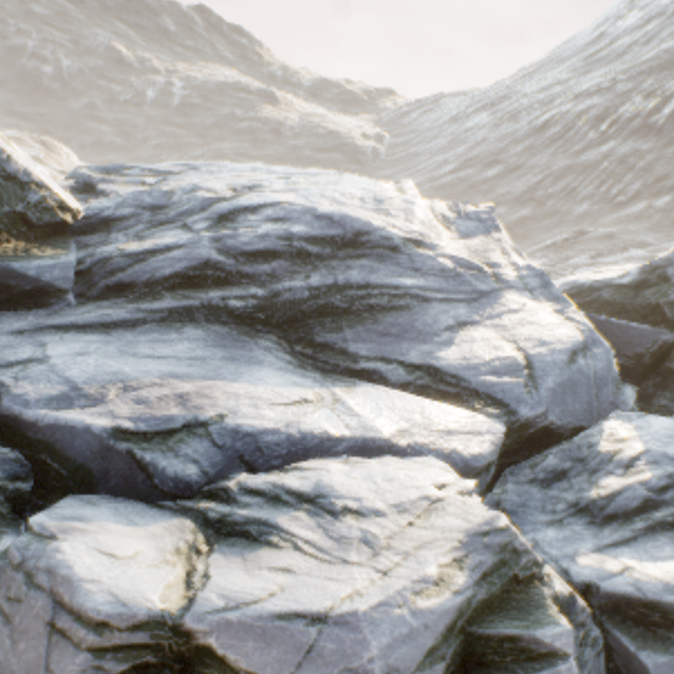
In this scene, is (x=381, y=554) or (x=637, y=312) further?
(x=637, y=312)

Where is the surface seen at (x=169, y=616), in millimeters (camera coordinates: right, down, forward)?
(-1881, 3129, 8013)

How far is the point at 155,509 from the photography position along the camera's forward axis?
11146mm

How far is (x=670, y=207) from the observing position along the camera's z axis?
79.2m

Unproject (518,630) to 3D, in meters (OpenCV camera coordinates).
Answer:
(2.21, 3.58, 8.78)

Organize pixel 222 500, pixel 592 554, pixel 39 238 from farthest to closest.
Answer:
pixel 39 238 > pixel 592 554 > pixel 222 500

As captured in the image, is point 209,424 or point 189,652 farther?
point 209,424

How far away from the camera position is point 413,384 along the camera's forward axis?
15.5 meters

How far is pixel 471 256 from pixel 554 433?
19.7 ft

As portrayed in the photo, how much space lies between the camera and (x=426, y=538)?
924 centimetres

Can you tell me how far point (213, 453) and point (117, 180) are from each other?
1376 cm

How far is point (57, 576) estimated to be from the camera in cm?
869

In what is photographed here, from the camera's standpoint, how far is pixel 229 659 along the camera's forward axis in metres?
7.67

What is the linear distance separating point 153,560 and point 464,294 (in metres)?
11.4

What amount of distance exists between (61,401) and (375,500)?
5.87 metres

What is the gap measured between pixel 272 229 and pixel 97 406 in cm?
743

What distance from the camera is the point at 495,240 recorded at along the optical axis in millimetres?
21011

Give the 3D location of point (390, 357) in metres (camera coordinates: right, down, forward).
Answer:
(1.18, 0.45, 15.88)

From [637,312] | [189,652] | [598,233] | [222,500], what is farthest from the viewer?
[598,233]

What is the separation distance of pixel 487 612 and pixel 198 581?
3.64 meters

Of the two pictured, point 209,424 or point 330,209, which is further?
point 330,209

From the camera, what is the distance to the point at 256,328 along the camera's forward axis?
1652cm

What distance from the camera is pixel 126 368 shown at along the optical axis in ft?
44.9
